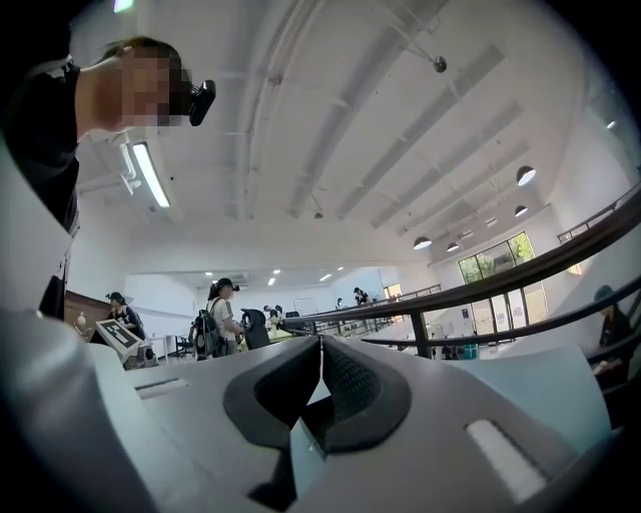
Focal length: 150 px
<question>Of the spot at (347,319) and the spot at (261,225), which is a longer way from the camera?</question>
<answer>the spot at (261,225)</answer>
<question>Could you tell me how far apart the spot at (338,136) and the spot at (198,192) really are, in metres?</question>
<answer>roughly 2.86 m</answer>
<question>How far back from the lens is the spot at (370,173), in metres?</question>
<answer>roughly 3.31 m</answer>
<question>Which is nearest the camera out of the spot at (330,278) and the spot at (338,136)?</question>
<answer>the spot at (338,136)</answer>
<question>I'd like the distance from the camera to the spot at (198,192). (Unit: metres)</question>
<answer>roughly 2.43 m</answer>
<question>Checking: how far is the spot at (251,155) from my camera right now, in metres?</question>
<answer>roughly 1.99 m</answer>
